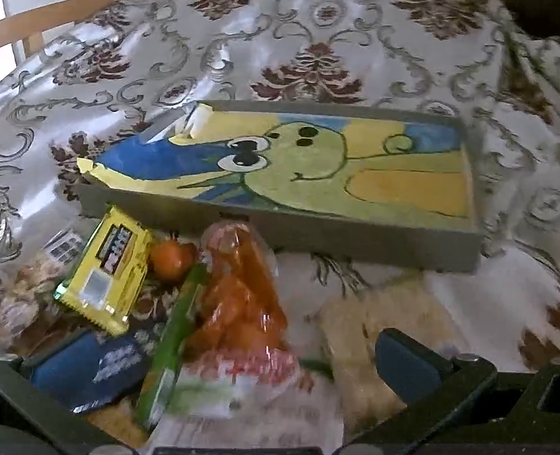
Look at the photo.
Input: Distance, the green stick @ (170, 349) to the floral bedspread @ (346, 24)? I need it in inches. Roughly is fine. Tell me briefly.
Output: ~25 inches
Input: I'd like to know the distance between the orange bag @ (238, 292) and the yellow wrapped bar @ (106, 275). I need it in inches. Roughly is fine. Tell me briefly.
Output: 4 inches
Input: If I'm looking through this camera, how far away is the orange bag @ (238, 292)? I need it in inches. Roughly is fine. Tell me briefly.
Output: Roughly 10 inches from the viewpoint.
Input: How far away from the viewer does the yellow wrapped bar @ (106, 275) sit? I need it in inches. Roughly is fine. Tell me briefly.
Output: 11 inches.
